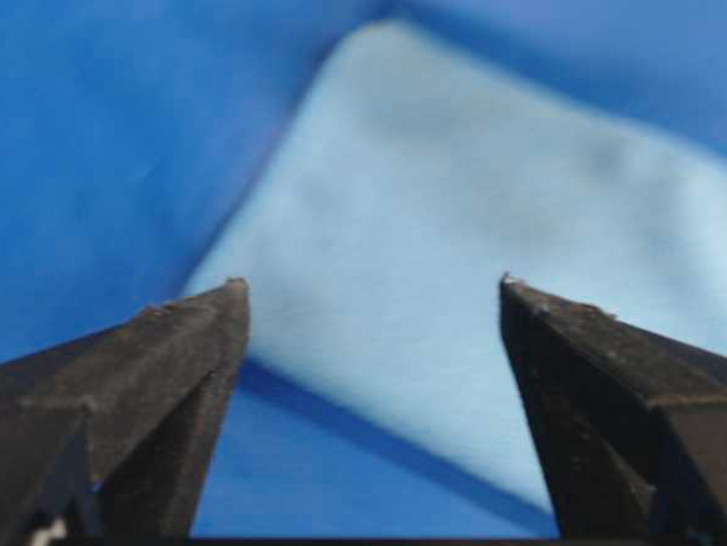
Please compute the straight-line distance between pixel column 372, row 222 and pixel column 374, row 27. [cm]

approx. 9.5 cm

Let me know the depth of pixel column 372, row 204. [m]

approx. 0.279 m

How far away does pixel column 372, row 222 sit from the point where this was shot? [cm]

approx. 27.6 cm

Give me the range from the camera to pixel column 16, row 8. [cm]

approx. 30.8 cm

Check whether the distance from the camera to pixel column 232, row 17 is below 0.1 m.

no

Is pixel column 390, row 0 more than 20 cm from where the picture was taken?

yes

